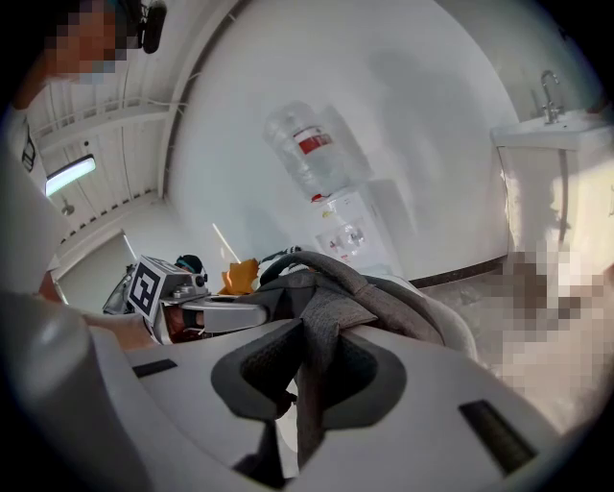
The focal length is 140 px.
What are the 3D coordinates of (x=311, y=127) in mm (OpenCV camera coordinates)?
(7, -497, 498)

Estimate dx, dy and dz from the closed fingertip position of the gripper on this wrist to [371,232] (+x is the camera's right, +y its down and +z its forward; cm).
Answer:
(25.7, -11.5, 44.7)

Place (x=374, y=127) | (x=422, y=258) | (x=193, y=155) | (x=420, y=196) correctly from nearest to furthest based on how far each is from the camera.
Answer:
(x=374, y=127)
(x=420, y=196)
(x=422, y=258)
(x=193, y=155)

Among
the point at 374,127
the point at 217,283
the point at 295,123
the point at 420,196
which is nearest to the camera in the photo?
the point at 295,123

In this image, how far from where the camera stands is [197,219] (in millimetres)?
1902

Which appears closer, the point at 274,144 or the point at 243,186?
the point at 274,144

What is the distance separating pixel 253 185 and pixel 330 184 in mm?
780

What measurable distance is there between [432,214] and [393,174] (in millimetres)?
301

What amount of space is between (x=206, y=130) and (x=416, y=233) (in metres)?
1.97

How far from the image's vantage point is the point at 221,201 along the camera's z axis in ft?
4.61

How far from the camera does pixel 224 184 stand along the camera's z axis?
1.25m

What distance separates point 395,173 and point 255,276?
1.45 metres

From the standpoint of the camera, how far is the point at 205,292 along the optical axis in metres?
0.19

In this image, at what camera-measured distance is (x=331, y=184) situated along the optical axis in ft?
1.97

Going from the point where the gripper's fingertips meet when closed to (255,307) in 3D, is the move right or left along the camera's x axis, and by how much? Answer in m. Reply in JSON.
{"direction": "left", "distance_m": 0.057}

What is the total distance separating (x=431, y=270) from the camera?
0.77m

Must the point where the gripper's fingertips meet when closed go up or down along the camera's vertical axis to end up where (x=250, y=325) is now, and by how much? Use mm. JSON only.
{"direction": "down", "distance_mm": 39}

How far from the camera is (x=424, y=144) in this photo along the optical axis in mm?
493

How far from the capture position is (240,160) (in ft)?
3.38

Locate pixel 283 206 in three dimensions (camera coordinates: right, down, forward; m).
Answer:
(-0.197, -0.313, 1.062)

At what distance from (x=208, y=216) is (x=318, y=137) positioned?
5.943 feet

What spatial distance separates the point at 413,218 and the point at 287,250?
96.1 centimetres

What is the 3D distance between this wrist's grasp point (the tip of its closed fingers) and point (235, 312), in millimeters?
94

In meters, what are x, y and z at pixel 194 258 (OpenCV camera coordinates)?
(-0.904, 0.090, 0.959)

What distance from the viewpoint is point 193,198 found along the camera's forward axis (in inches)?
66.35

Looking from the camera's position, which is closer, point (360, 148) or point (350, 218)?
point (350, 218)

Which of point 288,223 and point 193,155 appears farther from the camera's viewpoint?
point 193,155
